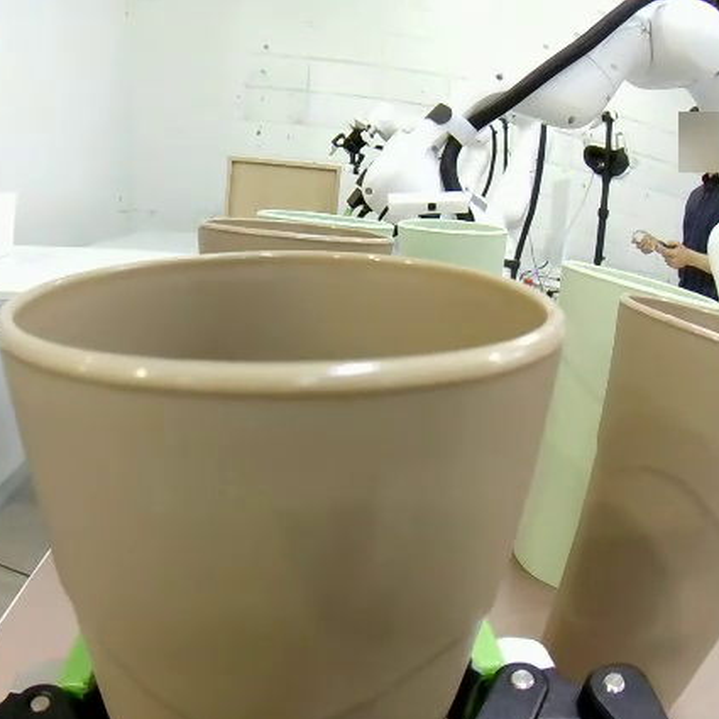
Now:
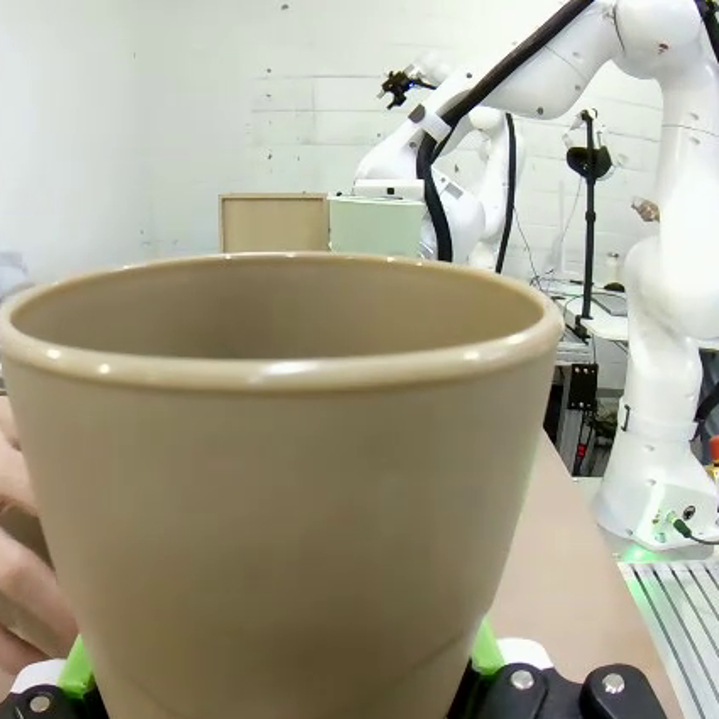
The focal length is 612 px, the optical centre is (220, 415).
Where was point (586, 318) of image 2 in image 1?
hidden
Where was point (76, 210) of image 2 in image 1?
[67, 164]
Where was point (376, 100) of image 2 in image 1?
[374, 87]
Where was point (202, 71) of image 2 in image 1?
[198, 41]
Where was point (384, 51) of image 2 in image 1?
[384, 42]
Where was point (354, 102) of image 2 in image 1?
[351, 87]
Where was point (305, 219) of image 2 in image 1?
[316, 190]
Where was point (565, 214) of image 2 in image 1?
[555, 215]
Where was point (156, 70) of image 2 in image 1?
[150, 35]
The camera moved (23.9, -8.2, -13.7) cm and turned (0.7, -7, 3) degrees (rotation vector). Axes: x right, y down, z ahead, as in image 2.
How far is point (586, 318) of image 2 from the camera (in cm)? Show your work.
Same point in image 1: hidden, so can't triangulate
Depth ≈ 196.4 cm
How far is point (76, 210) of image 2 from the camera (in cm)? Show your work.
Same point in image 1: (67, 164)
Lens distortion: too large to triangulate
Depth ≈ 259.9 cm
